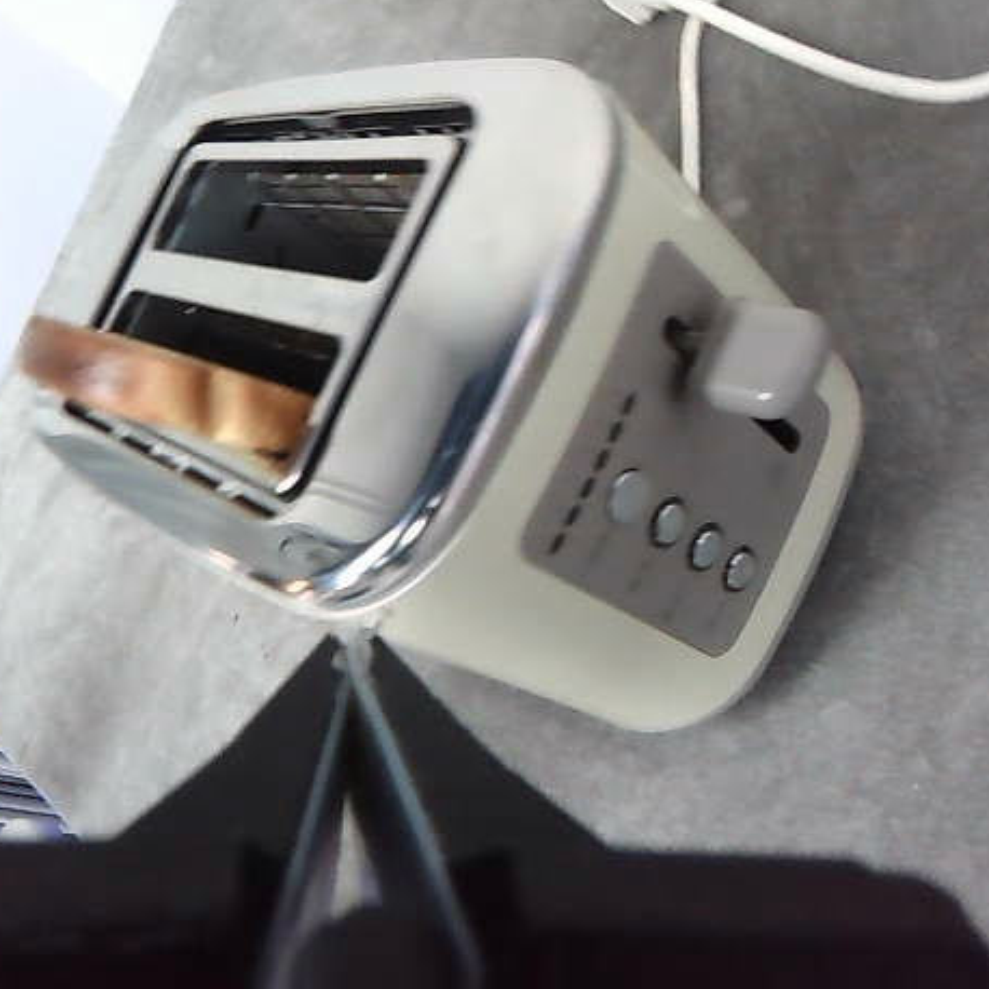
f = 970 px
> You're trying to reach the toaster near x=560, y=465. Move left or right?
Right.
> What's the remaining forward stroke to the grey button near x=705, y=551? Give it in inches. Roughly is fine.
5 in.
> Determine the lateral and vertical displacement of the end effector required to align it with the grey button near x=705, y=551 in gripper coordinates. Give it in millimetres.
96 mm right, 48 mm down.
